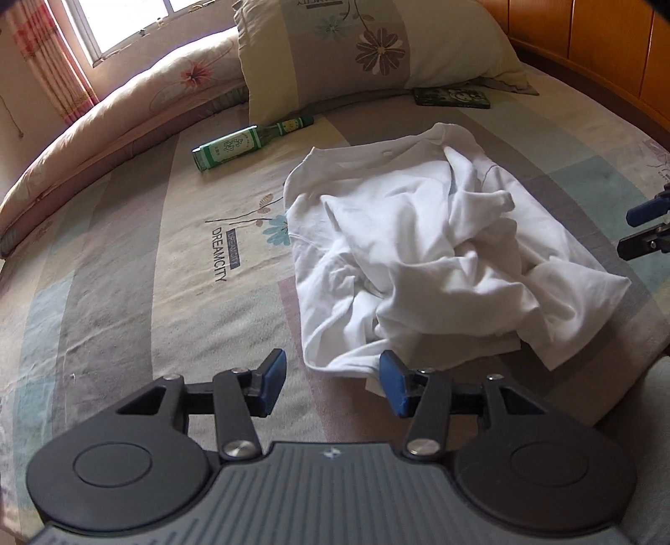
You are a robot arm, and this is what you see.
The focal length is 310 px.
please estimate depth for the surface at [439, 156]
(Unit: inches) Approximately 15.6 in.
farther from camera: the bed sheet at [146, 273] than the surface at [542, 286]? yes
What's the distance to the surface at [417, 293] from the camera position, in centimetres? It's 17.7 cm away.
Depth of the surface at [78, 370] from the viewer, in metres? Approximately 0.331 m.
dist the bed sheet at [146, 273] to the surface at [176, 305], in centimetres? About 10.2 cm, straight-line.
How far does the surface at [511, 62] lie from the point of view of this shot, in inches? That's 19.5 in.
